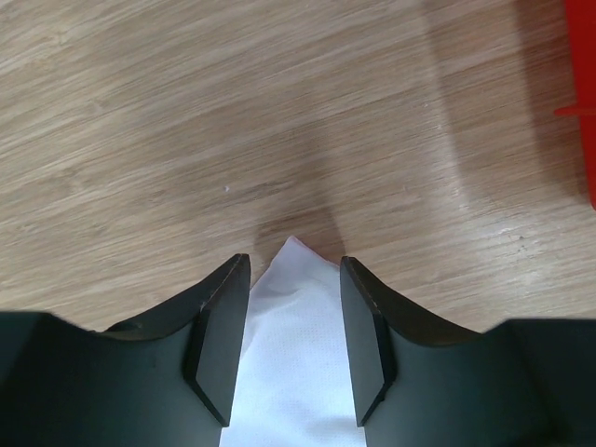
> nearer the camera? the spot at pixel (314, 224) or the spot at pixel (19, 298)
The spot at pixel (314, 224).
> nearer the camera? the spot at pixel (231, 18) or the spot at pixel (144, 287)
The spot at pixel (231, 18).
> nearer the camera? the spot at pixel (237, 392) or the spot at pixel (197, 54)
The spot at pixel (197, 54).
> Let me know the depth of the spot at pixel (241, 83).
~14.4 cm.
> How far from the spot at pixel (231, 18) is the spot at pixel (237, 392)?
~17.0 cm.
